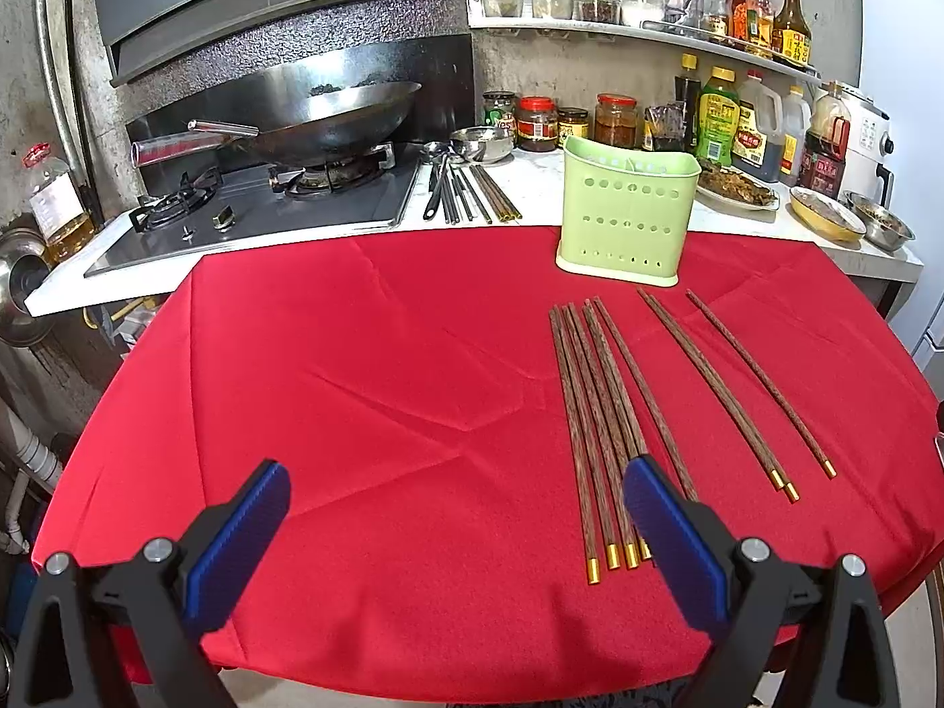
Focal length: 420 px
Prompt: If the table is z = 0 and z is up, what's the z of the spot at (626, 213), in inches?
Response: 3.1 inches.

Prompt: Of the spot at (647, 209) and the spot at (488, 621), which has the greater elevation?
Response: The spot at (647, 209).

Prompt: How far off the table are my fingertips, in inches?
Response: 5.3 inches.

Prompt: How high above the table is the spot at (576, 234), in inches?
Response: 1.8 inches.

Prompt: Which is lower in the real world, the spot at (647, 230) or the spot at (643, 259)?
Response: The spot at (643, 259).

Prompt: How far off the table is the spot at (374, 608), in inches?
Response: 0.0 inches.

